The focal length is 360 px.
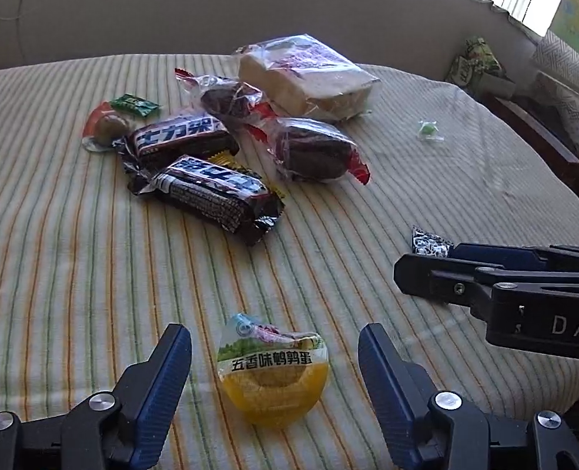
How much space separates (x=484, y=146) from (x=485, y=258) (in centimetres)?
22.9

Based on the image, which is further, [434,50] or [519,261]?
[434,50]

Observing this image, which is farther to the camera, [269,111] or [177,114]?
[177,114]

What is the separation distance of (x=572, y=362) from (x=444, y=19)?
90.9 centimetres

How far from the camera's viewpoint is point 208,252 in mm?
171

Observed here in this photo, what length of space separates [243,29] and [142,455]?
0.748m

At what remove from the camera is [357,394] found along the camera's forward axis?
135mm

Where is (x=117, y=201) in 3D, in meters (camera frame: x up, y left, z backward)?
(0.019, 0.094, -0.182)

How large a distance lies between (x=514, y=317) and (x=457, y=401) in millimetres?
41

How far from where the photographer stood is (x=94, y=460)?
0.173 ft

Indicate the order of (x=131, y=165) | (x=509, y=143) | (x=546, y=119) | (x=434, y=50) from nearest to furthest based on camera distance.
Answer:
(x=131, y=165) → (x=509, y=143) → (x=434, y=50) → (x=546, y=119)

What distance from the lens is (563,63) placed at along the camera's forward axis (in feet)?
2.928

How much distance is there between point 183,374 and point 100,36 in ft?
2.253

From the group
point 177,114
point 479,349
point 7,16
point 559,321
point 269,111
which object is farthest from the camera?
point 7,16

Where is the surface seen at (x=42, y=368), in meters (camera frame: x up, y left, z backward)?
(-0.052, 0.095, -0.108)

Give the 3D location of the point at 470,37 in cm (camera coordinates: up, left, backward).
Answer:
(55.6, -51.7, -82.1)

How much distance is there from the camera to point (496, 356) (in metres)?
0.160

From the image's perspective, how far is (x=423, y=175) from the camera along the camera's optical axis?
269 mm

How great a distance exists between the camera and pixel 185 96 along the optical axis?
11.12 inches

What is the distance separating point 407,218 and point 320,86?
0.132 m

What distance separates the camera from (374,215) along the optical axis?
0.219 metres

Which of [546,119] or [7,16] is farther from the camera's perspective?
[546,119]

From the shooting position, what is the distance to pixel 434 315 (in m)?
0.172
